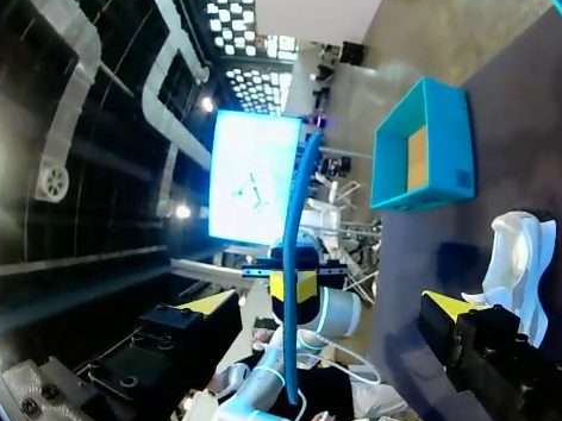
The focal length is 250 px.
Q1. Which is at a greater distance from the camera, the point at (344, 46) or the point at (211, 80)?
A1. I think the point at (211, 80).

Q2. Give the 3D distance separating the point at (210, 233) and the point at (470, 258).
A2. It's about 1.93 m.

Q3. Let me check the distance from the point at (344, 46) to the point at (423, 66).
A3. It comes to 3.63 m.

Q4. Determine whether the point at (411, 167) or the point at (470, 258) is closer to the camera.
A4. Pretty sure it's the point at (470, 258).

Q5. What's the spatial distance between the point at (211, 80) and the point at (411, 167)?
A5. Estimated: 7.91 m.

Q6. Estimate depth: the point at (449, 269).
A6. It's 0.52 m away.

